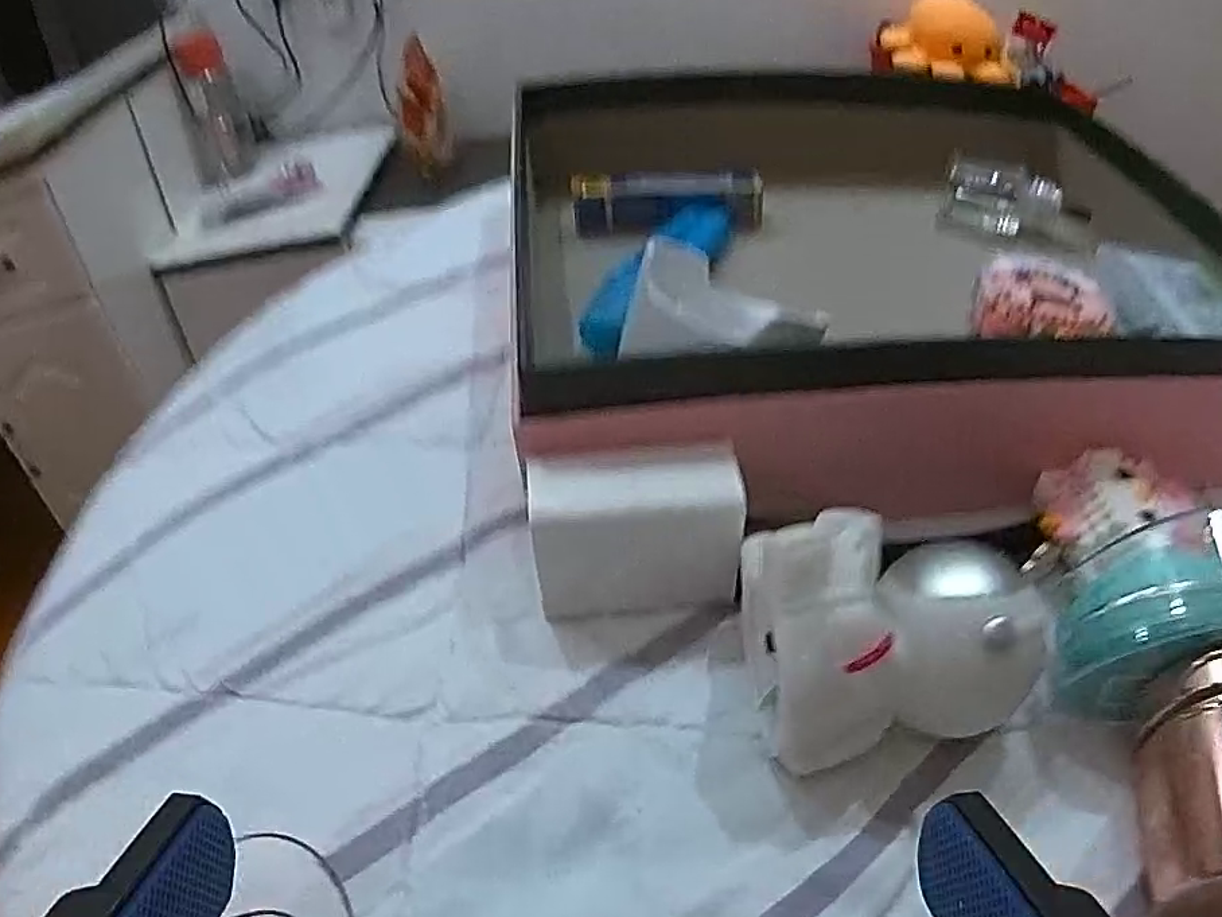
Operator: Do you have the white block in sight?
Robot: Yes.
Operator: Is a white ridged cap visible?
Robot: No.
